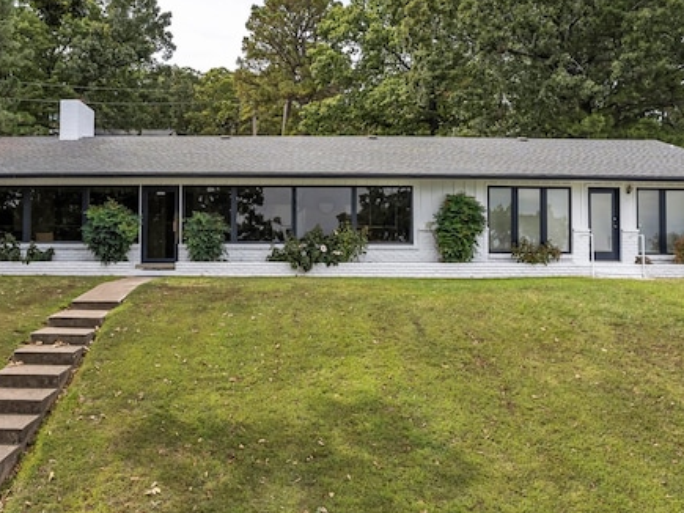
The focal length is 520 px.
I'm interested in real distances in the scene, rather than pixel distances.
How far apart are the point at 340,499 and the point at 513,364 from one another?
12.7ft

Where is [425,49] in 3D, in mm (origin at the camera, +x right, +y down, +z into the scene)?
(3657, -9299, 24453)

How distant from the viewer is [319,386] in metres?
6.72

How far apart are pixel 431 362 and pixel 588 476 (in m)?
2.56

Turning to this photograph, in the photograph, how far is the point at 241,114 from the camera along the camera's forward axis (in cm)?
3573

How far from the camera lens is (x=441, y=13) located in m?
24.2

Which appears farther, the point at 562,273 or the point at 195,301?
the point at 562,273

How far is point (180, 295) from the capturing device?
10.4 metres

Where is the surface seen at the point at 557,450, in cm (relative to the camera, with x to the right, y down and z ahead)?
(228, 208, 575)

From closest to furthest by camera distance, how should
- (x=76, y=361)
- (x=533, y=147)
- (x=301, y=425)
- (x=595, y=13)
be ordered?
(x=301, y=425), (x=76, y=361), (x=533, y=147), (x=595, y=13)

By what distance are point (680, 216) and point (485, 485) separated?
13799 mm

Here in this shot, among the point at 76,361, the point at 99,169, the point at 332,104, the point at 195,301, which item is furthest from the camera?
the point at 332,104

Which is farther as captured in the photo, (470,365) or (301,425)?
(470,365)

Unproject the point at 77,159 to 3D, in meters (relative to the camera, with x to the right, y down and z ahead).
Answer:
(-7.60, -2.77, 14.48)

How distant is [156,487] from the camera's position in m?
4.65

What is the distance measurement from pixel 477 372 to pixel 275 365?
278cm

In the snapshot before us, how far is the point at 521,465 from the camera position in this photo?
547cm

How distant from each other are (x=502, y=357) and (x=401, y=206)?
295 inches

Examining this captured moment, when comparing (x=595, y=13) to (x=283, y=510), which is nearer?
(x=283, y=510)

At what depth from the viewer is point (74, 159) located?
14.5 metres

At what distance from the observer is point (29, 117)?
27366 mm

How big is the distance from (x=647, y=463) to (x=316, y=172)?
1006 cm

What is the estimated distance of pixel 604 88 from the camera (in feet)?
71.4
